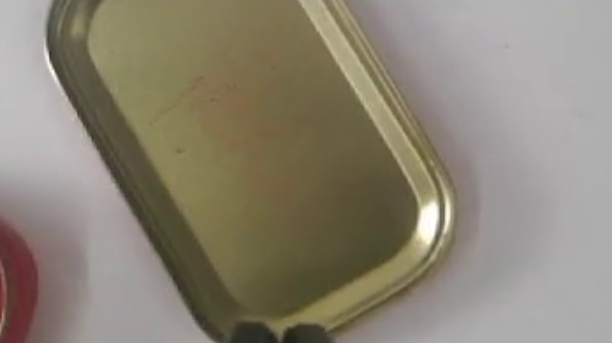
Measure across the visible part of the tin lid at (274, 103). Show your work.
Real size ≈ 9.0 cm
Opposite edges: (124, 196), (370, 46)
Size in pixels = √((370 - 124)² + (196 - 46)²) = 288 px
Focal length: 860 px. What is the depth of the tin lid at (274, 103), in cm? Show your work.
Depth = focal length · real size / size in pixels = 860 · 9.0 / 288 = 26.9 cm
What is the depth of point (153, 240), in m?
0.269
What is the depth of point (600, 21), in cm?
26.2
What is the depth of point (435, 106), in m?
0.267
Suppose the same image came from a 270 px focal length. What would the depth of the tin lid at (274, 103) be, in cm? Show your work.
Depth = focal length · real size / size in pixels = 270 · 9.0 / 288 = 8.4 cm
